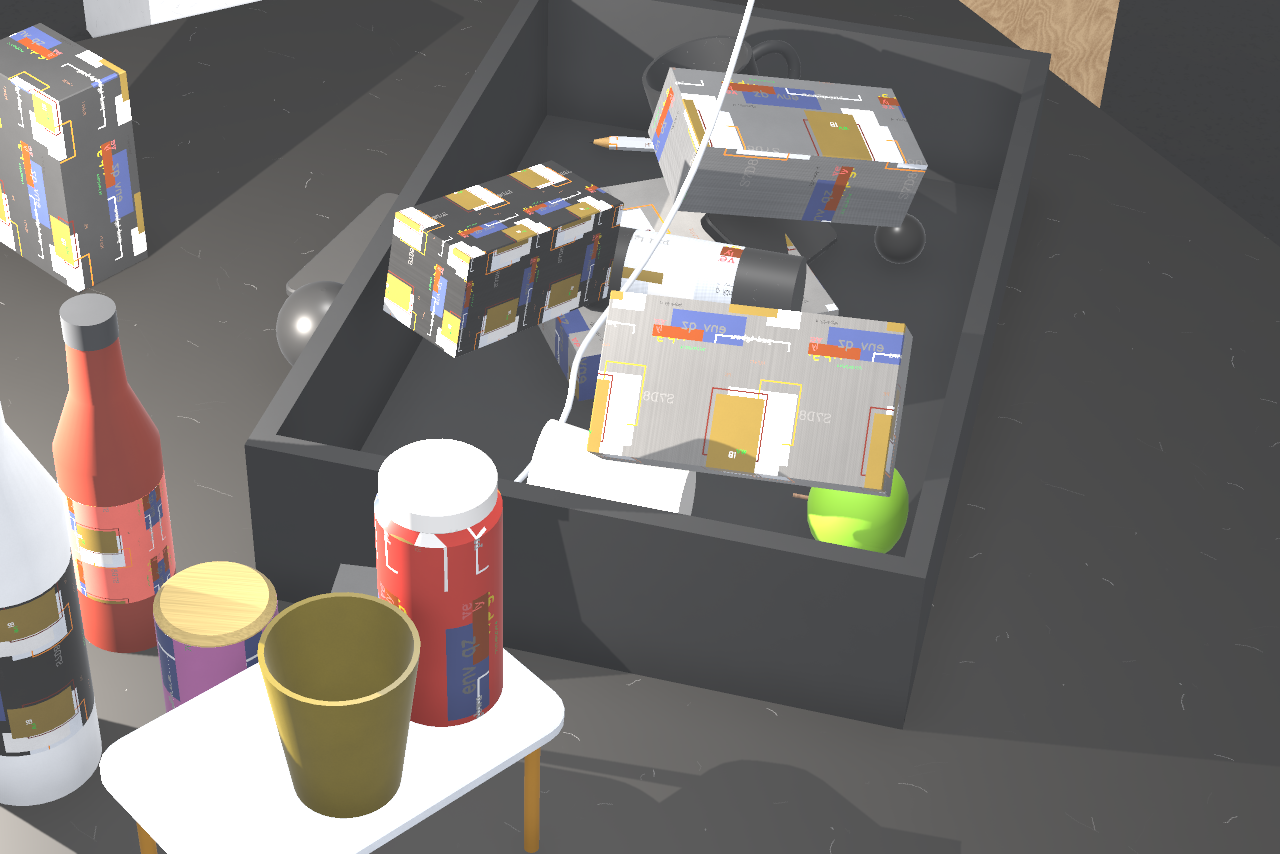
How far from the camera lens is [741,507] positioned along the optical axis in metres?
1.512

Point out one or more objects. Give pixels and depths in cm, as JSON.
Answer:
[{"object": "ball", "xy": [901, 241], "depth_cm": 170.7}, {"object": "box", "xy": [501, 257], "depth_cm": 144.5}]

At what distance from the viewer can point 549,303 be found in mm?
1509

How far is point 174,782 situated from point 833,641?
15.11 inches

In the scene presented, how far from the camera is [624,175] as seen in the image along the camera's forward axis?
1.812 meters

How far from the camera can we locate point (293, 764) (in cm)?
115.1

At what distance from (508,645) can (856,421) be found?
250mm

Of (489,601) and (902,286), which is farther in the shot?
(902,286)

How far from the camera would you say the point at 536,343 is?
164.1cm

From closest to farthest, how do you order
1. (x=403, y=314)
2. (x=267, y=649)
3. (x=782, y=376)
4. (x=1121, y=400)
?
(x=267, y=649) → (x=782, y=376) → (x=403, y=314) → (x=1121, y=400)

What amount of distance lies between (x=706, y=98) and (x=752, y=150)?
5.8 centimetres

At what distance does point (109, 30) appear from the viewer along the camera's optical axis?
309.5 centimetres

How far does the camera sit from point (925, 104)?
178.4cm

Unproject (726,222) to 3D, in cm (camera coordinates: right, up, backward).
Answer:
(6.1, 14.3, -164.0)

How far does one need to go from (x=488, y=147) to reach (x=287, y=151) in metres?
0.196

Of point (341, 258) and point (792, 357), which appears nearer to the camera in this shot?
point (792, 357)

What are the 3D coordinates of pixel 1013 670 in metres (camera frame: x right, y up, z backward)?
(0.225, -0.146, -1.409)

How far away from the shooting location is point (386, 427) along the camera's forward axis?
156.3 centimetres
